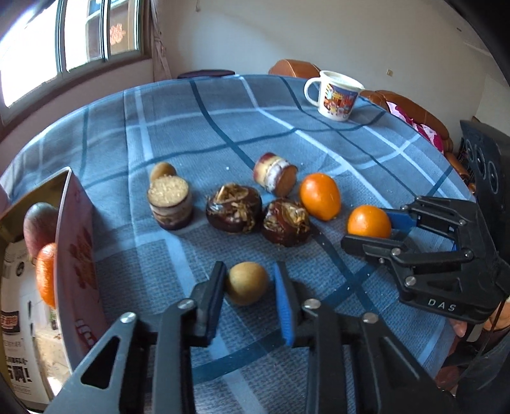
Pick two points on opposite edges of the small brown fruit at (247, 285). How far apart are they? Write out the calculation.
Physical size: about 2.4 cm
Endpoints: (236, 264), (256, 301)
Apparent size = sqrt((256 - 236)^2 + (301 - 264)^2) = 42 px
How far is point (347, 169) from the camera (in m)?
0.208
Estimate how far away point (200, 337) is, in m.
0.065
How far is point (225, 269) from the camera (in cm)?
11.2
